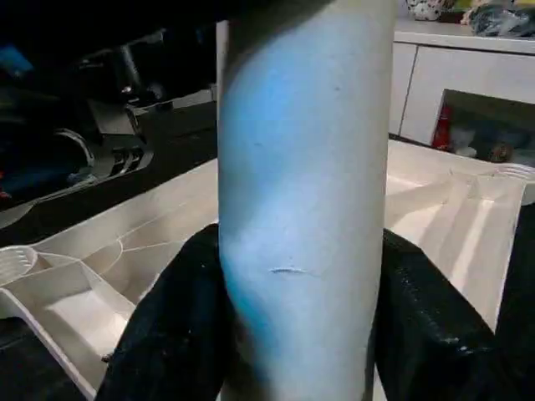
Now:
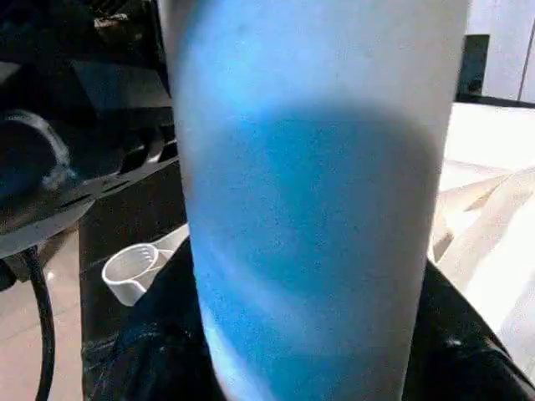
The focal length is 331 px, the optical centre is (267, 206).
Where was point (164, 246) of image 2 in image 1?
[46, 248]
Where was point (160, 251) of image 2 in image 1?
[39, 254]
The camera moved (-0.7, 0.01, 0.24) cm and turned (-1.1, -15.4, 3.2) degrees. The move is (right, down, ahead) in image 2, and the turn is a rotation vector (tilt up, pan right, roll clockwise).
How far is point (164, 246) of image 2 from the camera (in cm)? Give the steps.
In image 1: (46, 248)
Lens distortion: small
Corrected for the turn = (46, 248) rotated by (1.1, 15.4, -3.2) degrees = (160, 245)
Parallax in x = 160 − 164 = -4 px, too small to triangulate
Depth ≈ 39.2 cm
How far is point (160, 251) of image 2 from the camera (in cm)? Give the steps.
In image 1: (39, 254)
Lens distortion: small
Corrected for the turn = (39, 254) rotated by (1.1, 15.4, -3.2) degrees = (155, 251)
Parallax in x = 155 − 160 = -5 px, too small to triangulate
Depth ≈ 37.7 cm
